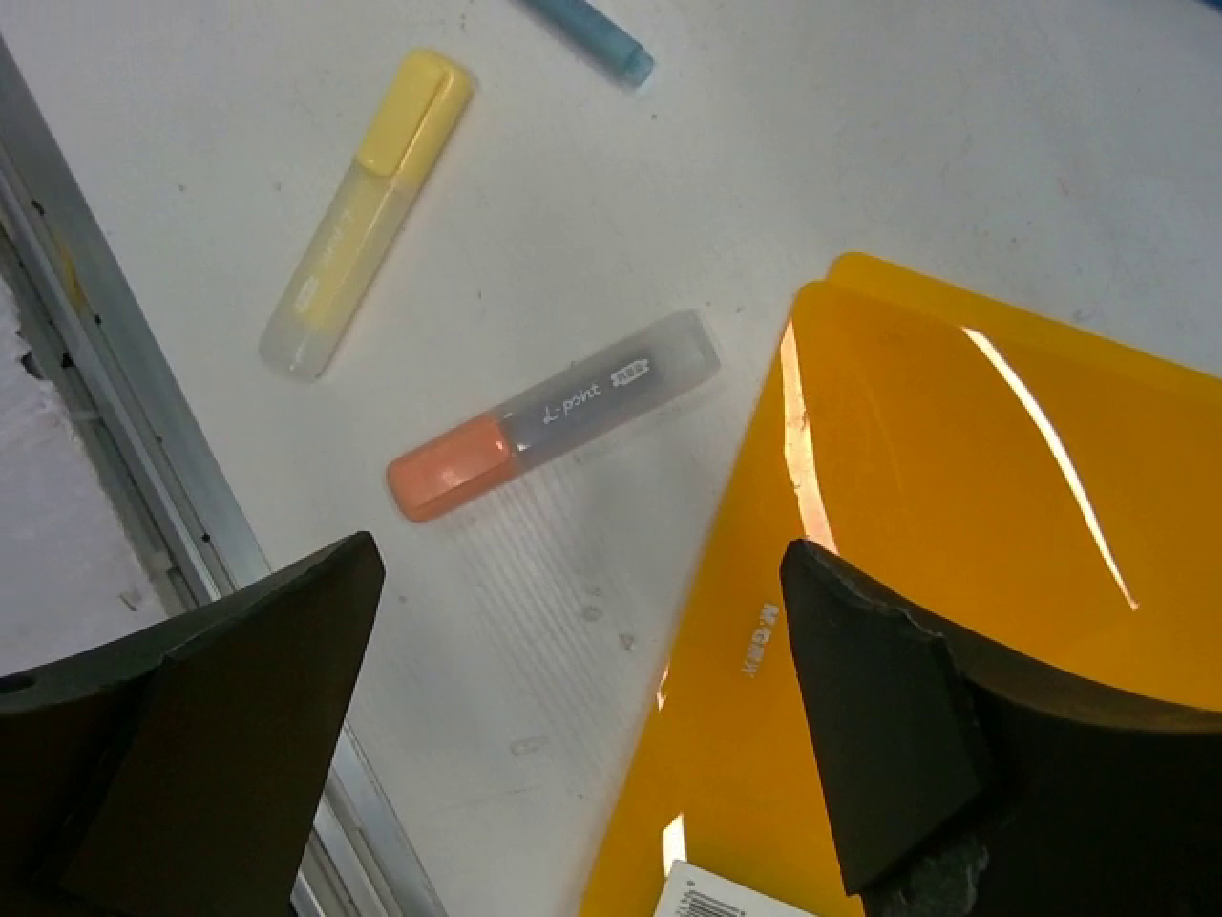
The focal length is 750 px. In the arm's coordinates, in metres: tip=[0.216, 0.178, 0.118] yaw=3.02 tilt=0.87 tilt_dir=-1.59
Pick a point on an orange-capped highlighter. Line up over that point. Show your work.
Orange-capped highlighter: at (554, 415)
Where the gripper would land: (631, 512)
Error right in the image: about -0.025 m
Error up in the image: about 0.032 m
Image right, in the arm's axes = (cos(yaw), sin(yaw)) = (cos(3.02), sin(3.02)) = (-0.993, 0.121)
Image up, in the arm's axes = (-sin(yaw), cos(yaw)) = (-0.121, -0.993)
Move = error right * image right + error up * image up = -0.025 * (-0.993, 0.121) + 0.032 * (-0.121, -0.993) = (0.021, -0.035) m
Target = tip + move = (0.216, 0.178) + (0.021, -0.035) = (0.237, 0.143) m
Distance to move = sqrt(0.021^2 + (-0.035)^2) = 0.041 m
Lined up to begin with (within 0.02 m)? 0.041 >= 0.02, so no
